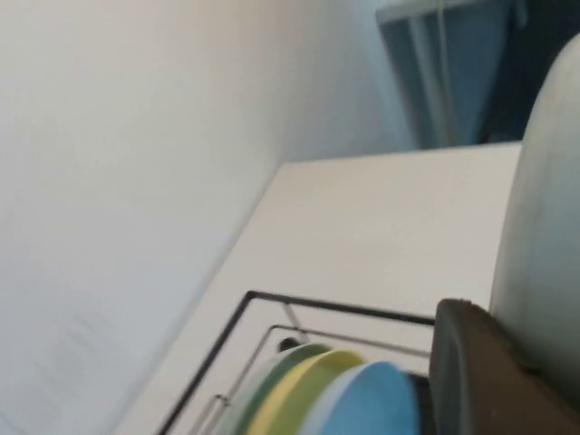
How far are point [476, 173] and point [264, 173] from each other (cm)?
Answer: Around 32.4 centimetres
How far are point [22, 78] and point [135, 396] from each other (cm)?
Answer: Around 38.7 centimetres
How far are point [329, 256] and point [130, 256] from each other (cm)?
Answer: Around 24.9 centimetres
